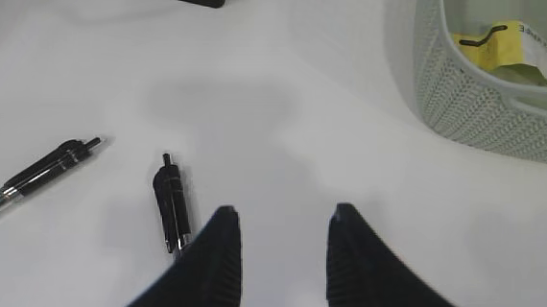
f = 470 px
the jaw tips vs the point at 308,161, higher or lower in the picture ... lower
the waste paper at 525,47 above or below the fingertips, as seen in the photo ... above
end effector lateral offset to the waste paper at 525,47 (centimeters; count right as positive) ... +15.6
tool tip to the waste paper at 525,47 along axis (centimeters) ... 18.7
